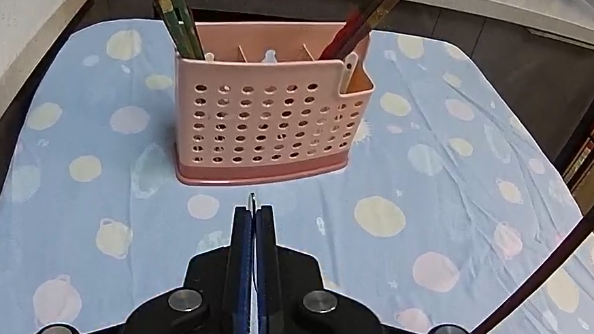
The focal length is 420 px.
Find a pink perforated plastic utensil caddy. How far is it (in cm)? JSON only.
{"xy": [250, 120], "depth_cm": 36.3}
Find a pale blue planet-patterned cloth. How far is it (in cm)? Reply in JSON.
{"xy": [447, 203], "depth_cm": 41.6}
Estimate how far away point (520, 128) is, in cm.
54.5
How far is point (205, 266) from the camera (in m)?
0.094
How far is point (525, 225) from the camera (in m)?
0.399
